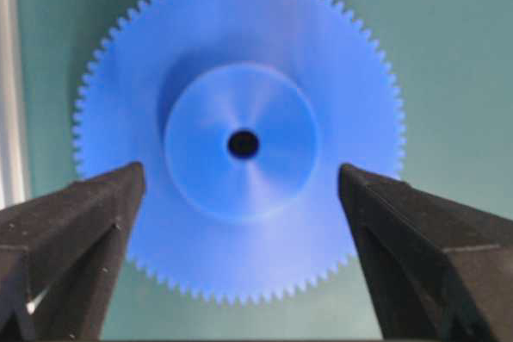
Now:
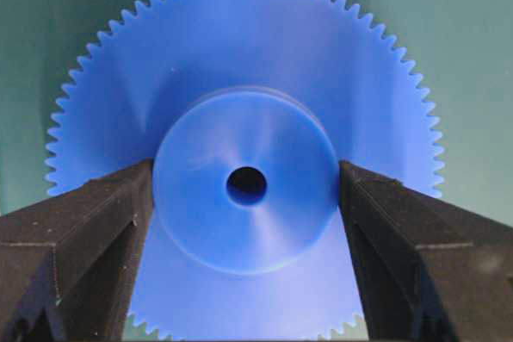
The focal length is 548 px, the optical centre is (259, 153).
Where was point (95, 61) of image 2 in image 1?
[115, 45]
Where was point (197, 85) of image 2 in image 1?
[203, 62]
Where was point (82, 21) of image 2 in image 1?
[105, 12]
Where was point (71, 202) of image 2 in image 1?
on the gripper
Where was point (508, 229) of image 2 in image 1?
on the gripper
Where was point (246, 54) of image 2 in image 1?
[244, 36]
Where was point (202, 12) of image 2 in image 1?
[208, 1]
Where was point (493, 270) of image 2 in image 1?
on the gripper
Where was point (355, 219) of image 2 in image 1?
on the gripper
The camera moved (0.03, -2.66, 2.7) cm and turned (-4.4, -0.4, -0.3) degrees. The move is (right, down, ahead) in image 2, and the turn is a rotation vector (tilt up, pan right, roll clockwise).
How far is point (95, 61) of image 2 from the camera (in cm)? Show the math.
Same point in image 1: (115, 45)
Lens distortion: small
Without the rotation = (115, 45) rotated by (4.4, 0.4, 0.3) degrees = (117, 0)
Shift in y = 0 − 61 = -61 px
Pixels from centre = 0 − 153 = -153 px
Depth = (focal length × move down − pixels from centre × move ahead) ÷ shift = (548 × (-2.66) − (-153) × 2.7) ÷ (-61) = (-1457.68 − (-413.1)) ÷ (-61) = -1044.58 ÷ (-61) = 17.1 cm
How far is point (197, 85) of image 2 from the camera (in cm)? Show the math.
Same point in image 1: (203, 62)
Lens distortion: small
Without the rotation = (203, 62) rotated by (4.4, 0.4, 0.3) degrees = (207, 18)
Shift in y = 18 − 85 = -67 px
Pixels from centre = 18 − 153 = -135 px
Depth = (focal length × move down − pixels from centre × move ahead) ÷ shift = (548 × (-2.66) − (-135) × 2.7) ÷ (-67) = (-1457.68 − (-364.5)) ÷ (-67) = -1093.18 ÷ (-67) = 16.3 cm
